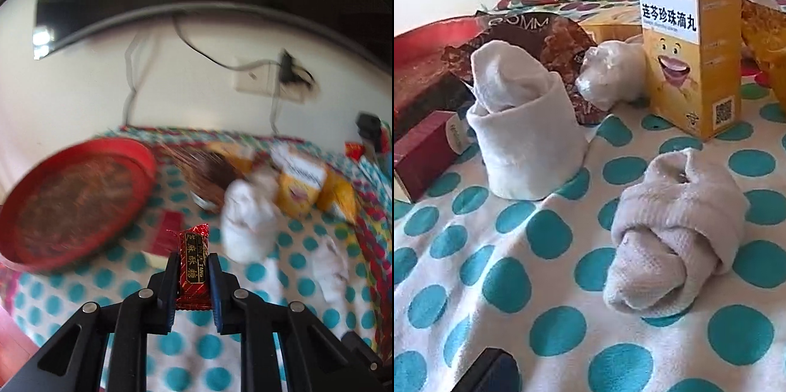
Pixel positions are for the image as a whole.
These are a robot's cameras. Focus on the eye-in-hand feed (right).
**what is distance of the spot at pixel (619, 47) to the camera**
10.0 inches

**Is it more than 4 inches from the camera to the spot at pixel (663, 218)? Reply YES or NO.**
YES

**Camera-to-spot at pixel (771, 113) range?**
9.8 inches

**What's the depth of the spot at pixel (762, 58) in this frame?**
8.4 inches

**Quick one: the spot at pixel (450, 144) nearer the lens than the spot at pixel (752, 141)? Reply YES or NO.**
NO

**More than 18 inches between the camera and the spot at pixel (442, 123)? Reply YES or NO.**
NO

